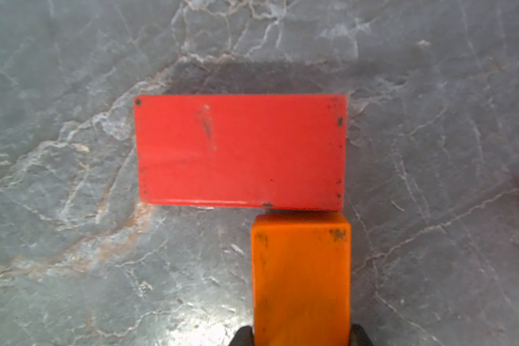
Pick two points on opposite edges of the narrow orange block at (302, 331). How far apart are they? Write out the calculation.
Physical size: about 2.8 cm
Edge pixels: (254, 331), (349, 331)
Size in pixels = 349 - 254 = 95 px
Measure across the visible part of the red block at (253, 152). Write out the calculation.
Physical size: about 6.1 cm
Edge pixels: (137, 152), (344, 152)
Size in pixels = 344 - 137 = 207 px
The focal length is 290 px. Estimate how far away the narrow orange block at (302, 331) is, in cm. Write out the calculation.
Distance = focal length * physical size / size in pixels = 290 * 2.8 / 95 = 8.5 cm
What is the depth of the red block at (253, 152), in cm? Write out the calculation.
Distance = focal length * physical size / size in pixels = 290 * 6.1 / 207 = 8.5 cm
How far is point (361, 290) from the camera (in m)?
0.102
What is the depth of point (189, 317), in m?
0.109
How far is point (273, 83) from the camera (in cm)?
9.5
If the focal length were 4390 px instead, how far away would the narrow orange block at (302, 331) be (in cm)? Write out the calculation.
Distance = focal length * physical size / size in pixels = 4390 * 2.8 / 95 = 129.4 cm
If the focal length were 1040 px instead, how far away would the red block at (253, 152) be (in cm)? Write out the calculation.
Distance = focal length * physical size / size in pixels = 1040 * 6.1 / 207 = 30.6 cm
